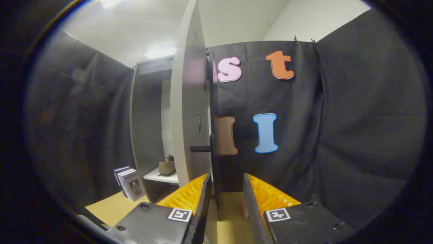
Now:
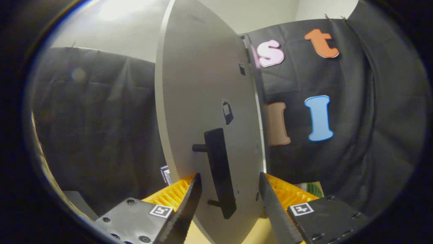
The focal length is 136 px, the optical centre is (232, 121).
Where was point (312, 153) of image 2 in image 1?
[258, 164]
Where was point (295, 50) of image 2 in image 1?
[253, 69]
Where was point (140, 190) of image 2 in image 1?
[96, 191]
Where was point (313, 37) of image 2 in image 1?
[273, 58]
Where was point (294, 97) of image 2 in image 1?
[244, 113]
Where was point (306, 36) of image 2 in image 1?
[267, 57]
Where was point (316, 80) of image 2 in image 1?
[267, 99]
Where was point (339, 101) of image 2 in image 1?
[286, 119]
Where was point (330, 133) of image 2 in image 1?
[275, 147]
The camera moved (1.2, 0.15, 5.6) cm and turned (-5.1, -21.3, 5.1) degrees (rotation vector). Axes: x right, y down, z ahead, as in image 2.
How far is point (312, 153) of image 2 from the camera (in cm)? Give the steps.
In image 1: (258, 164)
Lens distortion: too large to triangulate
Depth by eye ≈ 74.1 cm
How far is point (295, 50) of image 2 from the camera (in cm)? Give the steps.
In image 1: (253, 69)
Lens distortion: too large to triangulate
Depth by eye ≈ 69.8 cm
